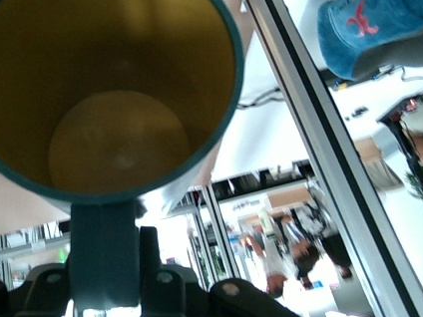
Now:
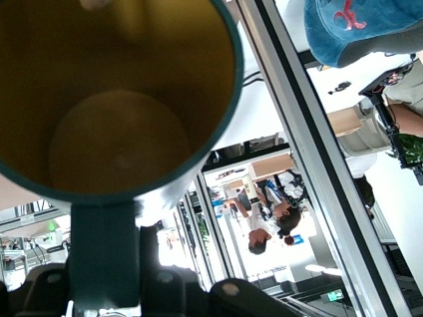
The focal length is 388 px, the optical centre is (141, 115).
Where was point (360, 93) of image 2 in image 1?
[378, 120]
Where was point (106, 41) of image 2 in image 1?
moved
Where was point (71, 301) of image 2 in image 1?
on the gripper
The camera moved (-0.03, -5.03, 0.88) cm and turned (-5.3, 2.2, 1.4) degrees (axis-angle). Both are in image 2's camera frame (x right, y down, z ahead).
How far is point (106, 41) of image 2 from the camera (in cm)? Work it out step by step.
Match in image 1: it moved, so can't triangulate
Depth by eye ≈ 16.1 cm
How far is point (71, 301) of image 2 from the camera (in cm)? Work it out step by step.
Match in image 1: it moves with the camera, so can't triangulate
Depth by eye ≈ 10.8 cm
